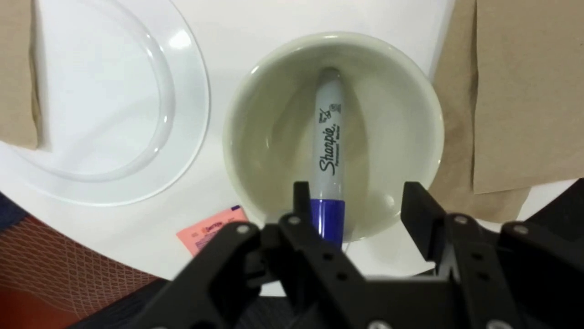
Checking: how far is the slim blue-capped grey marker seen at 327,155 from my camera right now? Answer: It's about 22.0 centimetres away.
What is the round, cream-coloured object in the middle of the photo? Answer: It is a bowl.
Can you tell how far the point at 409,117 is from the camera? Answer: 21.1 centimetres.
Give me the direct distance from the point at 418,23 to the slim blue-capped grey marker seen at 327,155. Answer: ~11.2 centimetres
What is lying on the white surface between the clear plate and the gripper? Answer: A small reddish-pink packet is lying there.
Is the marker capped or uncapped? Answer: Capped.
